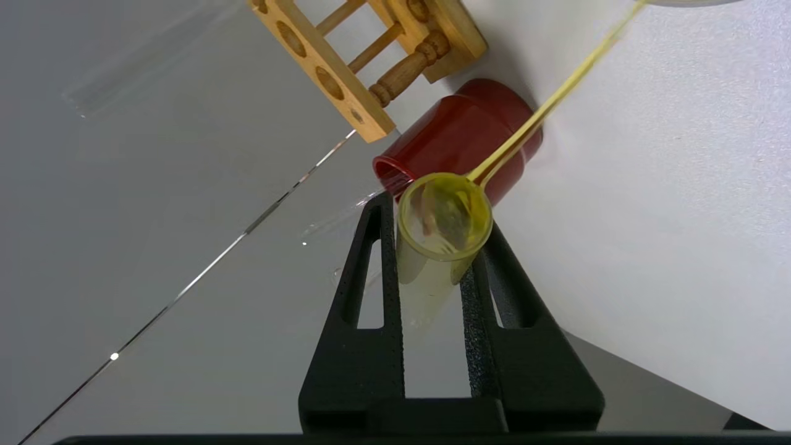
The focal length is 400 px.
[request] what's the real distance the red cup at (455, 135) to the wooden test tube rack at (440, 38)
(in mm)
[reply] 60mm.
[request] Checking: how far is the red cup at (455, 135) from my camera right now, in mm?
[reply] 241mm.
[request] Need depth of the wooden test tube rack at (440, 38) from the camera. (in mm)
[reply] 241mm.
